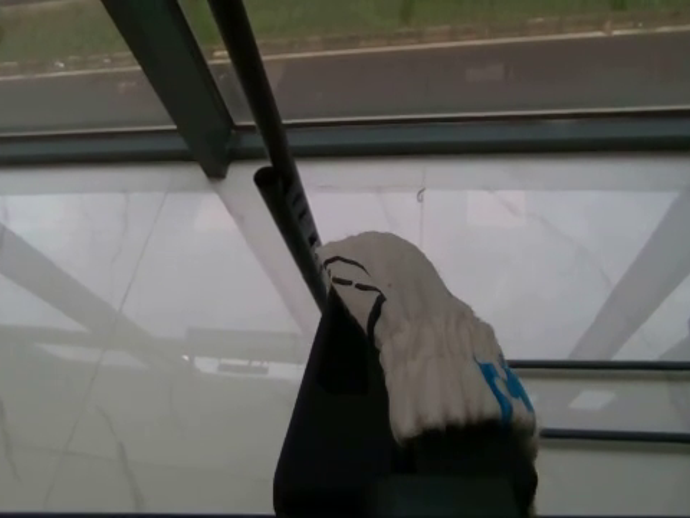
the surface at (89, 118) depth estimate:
153cm.
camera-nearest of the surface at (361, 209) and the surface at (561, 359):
The surface at (561, 359).
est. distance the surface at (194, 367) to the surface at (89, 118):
94cm.
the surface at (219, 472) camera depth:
105cm.
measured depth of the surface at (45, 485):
109cm.
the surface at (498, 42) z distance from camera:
116cm.
